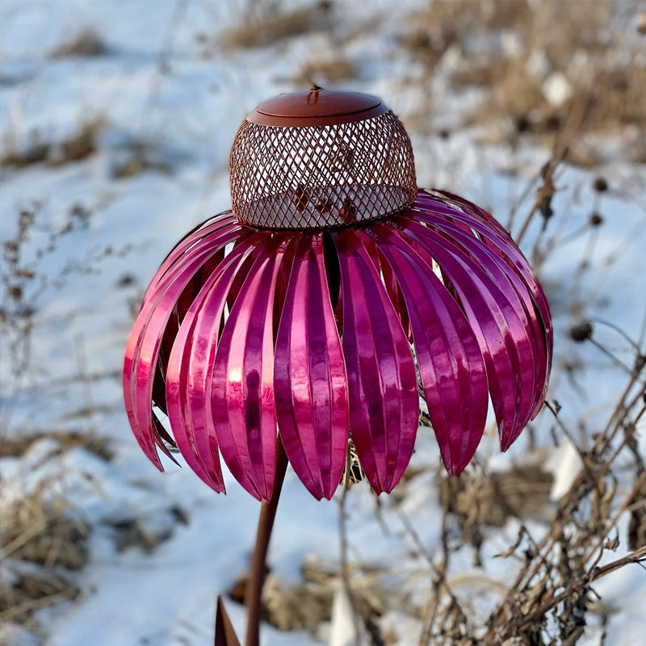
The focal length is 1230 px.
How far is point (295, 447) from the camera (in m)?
0.701
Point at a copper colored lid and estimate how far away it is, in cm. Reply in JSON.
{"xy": [316, 108], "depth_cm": 74.4}
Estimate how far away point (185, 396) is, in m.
0.724
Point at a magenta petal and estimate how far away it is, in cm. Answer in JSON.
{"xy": [310, 375], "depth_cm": 68.7}
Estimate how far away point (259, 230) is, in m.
0.760
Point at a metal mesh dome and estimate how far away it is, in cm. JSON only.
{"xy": [320, 161], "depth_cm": 73.5}
